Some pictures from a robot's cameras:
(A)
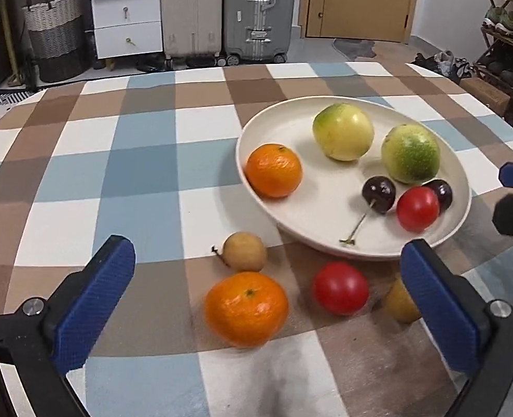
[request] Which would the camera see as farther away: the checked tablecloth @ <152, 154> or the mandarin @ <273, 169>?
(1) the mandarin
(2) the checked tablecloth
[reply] 2
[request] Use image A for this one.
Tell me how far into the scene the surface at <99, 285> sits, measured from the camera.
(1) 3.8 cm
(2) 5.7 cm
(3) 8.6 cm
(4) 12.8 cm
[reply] 3
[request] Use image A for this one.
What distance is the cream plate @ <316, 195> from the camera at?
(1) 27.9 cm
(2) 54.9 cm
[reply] 1
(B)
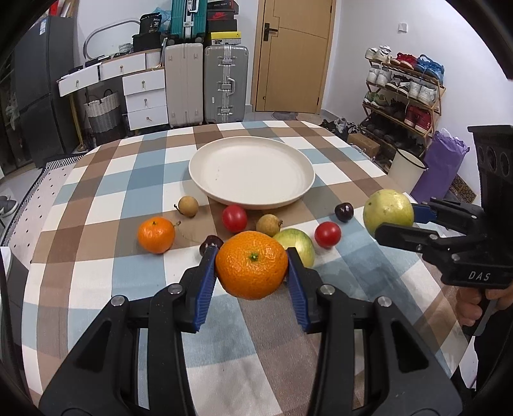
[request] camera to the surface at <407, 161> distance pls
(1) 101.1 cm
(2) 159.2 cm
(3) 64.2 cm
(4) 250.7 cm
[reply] 1
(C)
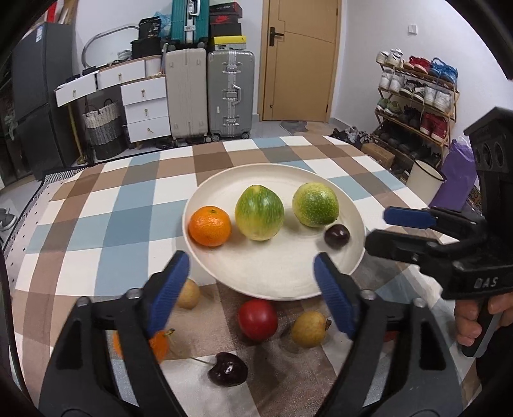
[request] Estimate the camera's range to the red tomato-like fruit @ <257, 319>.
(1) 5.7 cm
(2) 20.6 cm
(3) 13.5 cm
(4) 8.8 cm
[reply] 3
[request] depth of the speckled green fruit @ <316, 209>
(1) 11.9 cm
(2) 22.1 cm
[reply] 2
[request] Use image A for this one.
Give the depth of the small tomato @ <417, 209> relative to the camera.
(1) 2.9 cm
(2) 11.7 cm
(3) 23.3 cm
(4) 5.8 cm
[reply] 3
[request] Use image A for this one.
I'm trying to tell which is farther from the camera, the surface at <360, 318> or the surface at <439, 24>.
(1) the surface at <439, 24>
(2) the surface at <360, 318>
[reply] 1
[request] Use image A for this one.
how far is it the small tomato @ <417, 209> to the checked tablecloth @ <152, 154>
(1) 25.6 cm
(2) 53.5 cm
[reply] 1
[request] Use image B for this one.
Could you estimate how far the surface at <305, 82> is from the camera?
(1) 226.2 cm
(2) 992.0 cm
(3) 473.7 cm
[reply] 1
